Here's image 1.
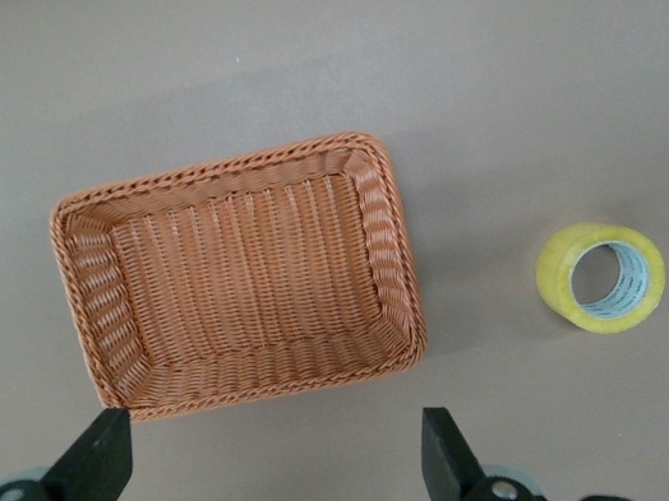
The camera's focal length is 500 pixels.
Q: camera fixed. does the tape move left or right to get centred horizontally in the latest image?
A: left
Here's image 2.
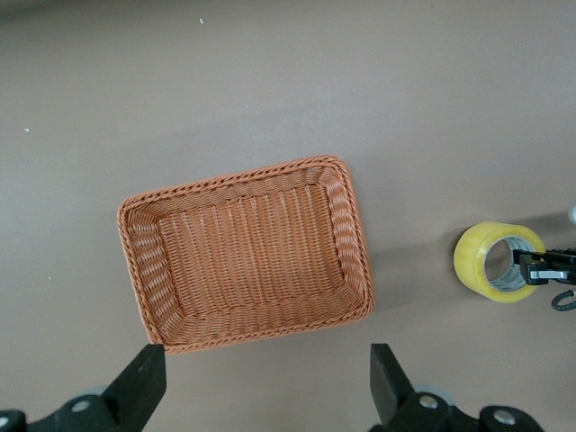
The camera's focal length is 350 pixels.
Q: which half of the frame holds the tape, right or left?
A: right
